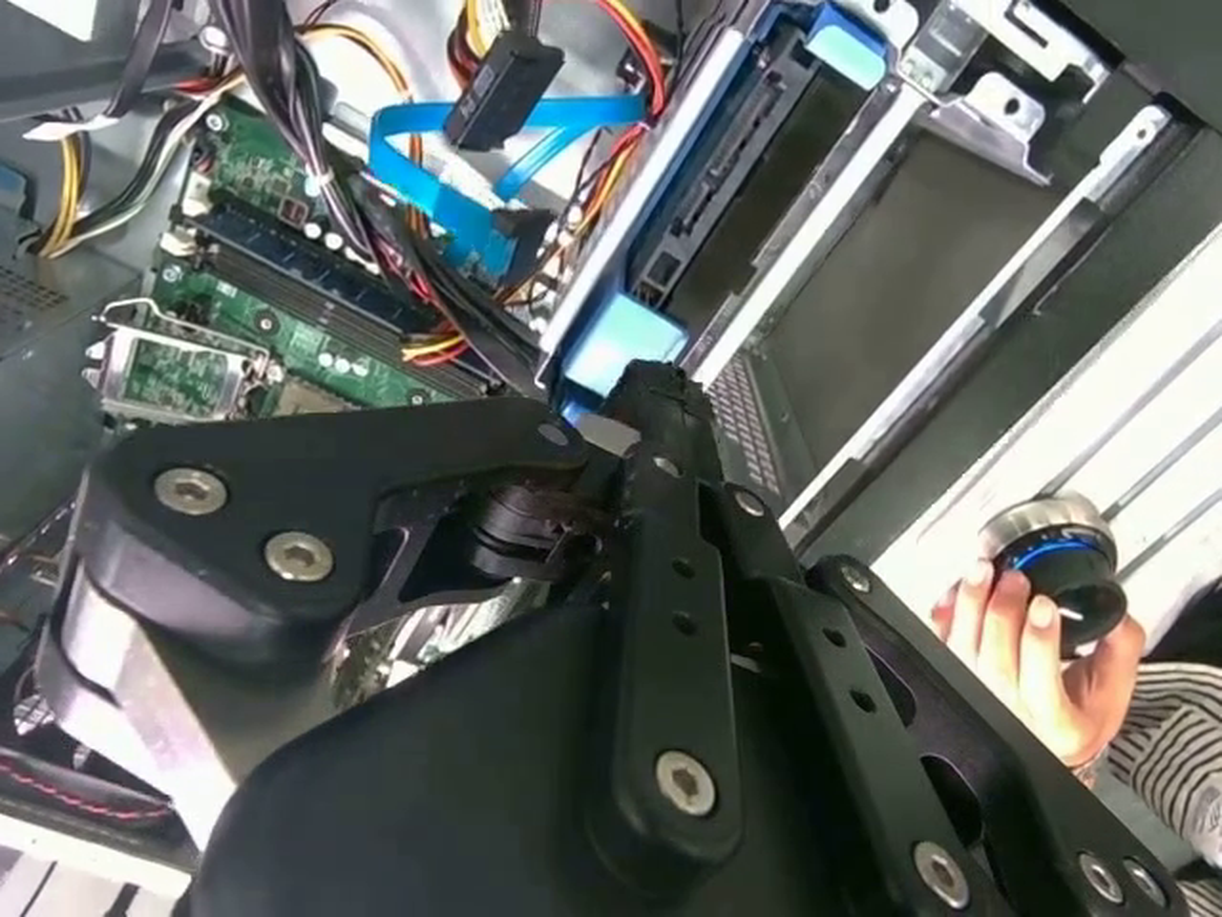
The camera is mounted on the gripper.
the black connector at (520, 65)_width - 1.3 centimeters.
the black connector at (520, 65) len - 2.4 centimeters.
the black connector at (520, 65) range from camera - 13.7 centimeters.
